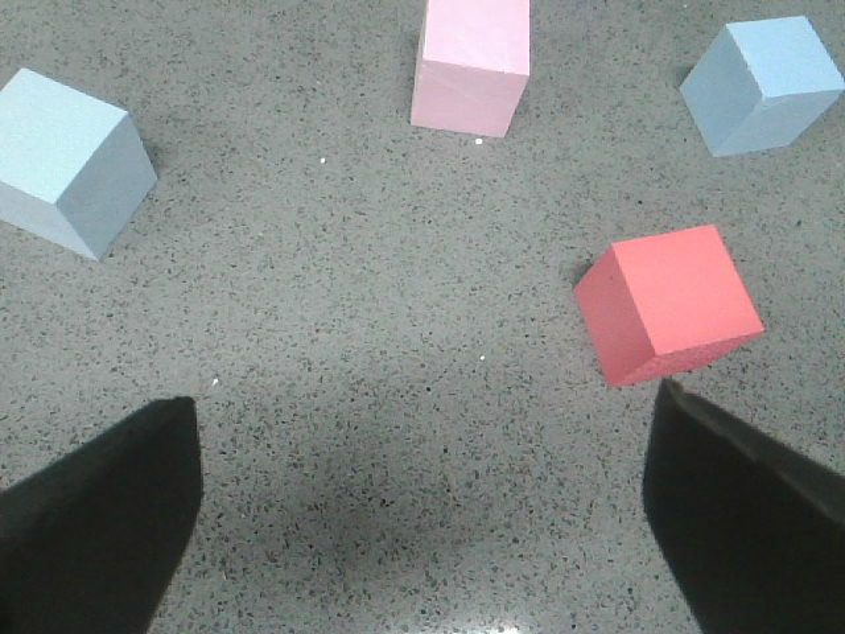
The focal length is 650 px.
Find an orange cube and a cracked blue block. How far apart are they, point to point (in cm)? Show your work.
Orange cube: pixel (664, 303), depth ≈ 32.2 cm
Cracked blue block: pixel (77, 172), depth ≈ 30.8 cm
Gap in the image plane ≈ 28.9 cm
Depth gap = 32.2 − 30.8 = 1.4 cm
Total distance = √(gap in the image plane² + depth gap²) = √(28.9² + 1.4²) = 28.9 cm
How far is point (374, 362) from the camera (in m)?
0.352
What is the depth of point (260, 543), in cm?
30.9
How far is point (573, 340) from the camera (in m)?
0.372
